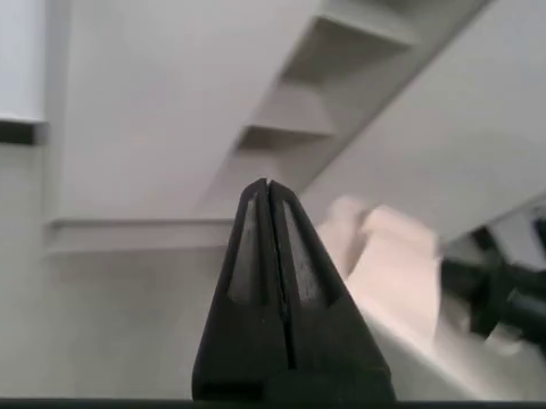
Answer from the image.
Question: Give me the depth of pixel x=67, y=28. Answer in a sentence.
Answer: The range from the camera to pixel x=67, y=28 is 23.8 cm.

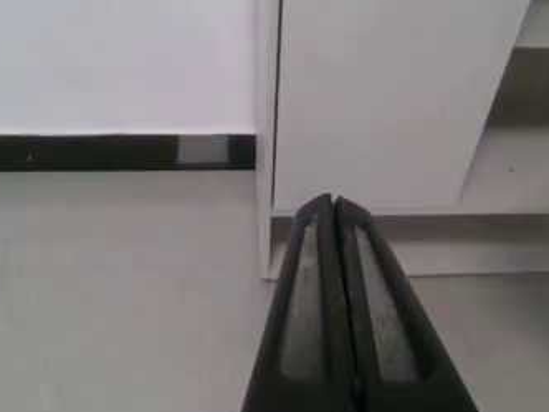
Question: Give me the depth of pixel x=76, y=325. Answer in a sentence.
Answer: The range from the camera to pixel x=76, y=325 is 60.3 cm.

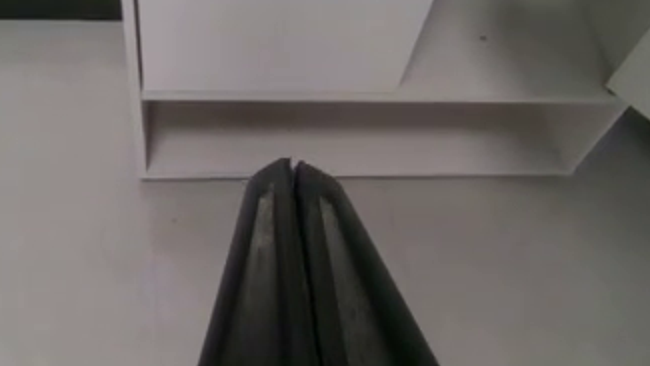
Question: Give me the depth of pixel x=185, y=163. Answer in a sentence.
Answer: The range from the camera to pixel x=185, y=163 is 59.3 cm.

